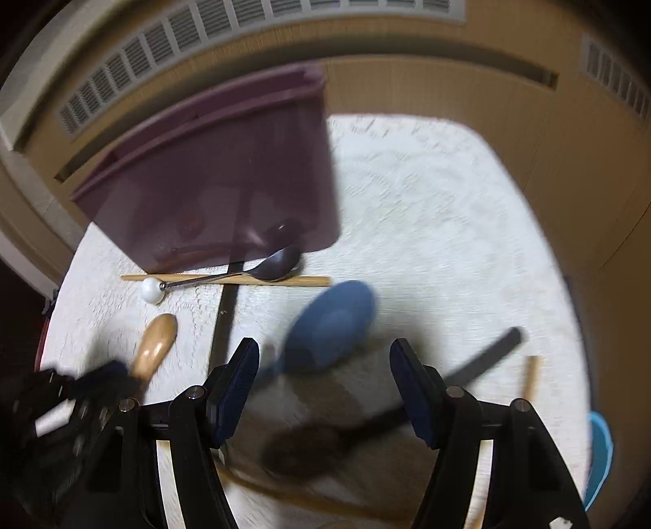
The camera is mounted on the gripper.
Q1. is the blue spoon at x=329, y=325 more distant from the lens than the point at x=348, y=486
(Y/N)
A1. Y

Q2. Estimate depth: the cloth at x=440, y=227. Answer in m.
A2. 0.151 metres

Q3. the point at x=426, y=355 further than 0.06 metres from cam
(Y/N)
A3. Y

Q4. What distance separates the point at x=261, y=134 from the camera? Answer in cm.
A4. 9.9 centimetres

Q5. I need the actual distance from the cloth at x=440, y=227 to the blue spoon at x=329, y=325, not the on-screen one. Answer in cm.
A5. 9.6 centimetres

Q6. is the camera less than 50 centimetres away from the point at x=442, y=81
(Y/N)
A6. Y

